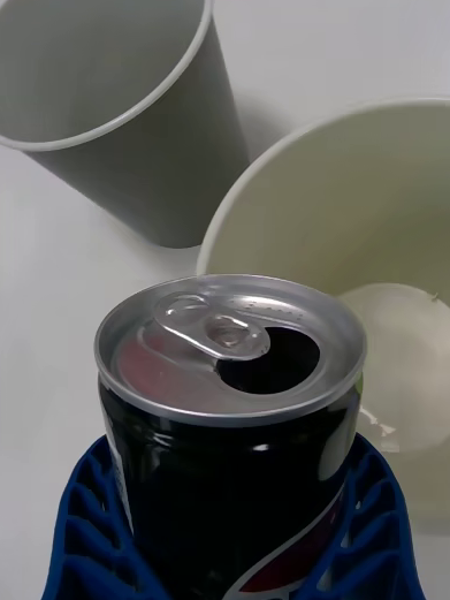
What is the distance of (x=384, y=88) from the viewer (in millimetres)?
501

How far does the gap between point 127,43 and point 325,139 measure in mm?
278

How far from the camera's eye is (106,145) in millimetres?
306

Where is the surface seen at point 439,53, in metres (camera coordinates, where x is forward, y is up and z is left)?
(0.496, 0.280, -0.243)

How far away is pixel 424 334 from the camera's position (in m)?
0.409

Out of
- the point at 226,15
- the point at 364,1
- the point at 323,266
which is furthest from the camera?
the point at 226,15

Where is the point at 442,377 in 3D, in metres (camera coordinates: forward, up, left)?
(0.396, -0.068, -0.191)

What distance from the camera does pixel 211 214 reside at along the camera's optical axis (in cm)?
46.0

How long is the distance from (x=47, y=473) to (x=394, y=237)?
1.318 feet

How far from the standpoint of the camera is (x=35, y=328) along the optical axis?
1.729 feet

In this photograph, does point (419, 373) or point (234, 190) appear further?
point (419, 373)

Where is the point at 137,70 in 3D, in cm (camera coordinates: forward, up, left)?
(44.8, 23.2, 8.9)

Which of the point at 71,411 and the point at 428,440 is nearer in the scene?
the point at 428,440

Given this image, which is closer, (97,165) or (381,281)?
(97,165)

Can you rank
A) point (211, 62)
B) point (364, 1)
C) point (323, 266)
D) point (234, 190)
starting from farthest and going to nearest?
point (364, 1) > point (323, 266) > point (211, 62) > point (234, 190)

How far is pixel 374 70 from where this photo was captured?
20.14 inches

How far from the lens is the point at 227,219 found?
0.246 m

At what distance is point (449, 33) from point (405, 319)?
34.6 centimetres

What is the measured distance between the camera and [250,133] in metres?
0.531

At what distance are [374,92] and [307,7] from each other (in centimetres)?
17.0

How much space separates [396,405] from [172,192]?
272 mm

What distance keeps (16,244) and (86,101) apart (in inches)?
8.73

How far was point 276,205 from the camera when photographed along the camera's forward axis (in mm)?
280
